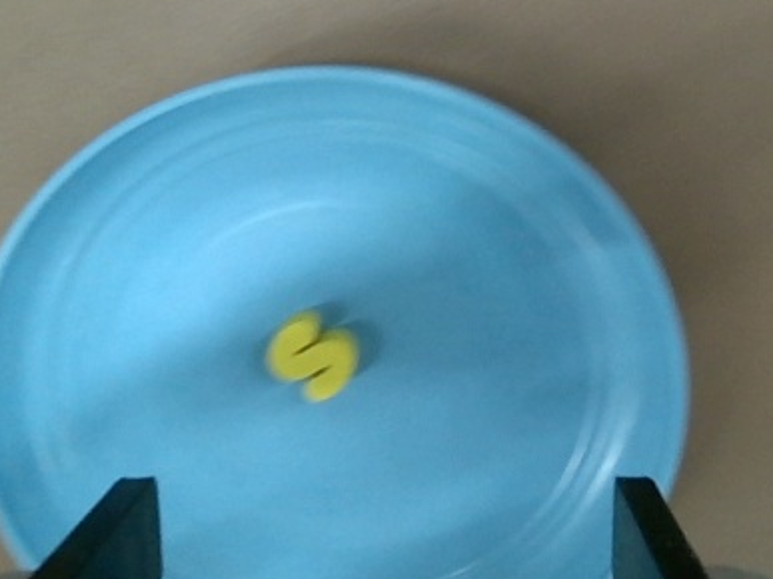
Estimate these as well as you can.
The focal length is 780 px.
Pointing the fingers straight at the blue plate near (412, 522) calls for a shift of 0 cm right and 4 cm down.
Ignoring sideways offset, the blue plate is ahead of the fingertips along the tool axis by 7 cm.
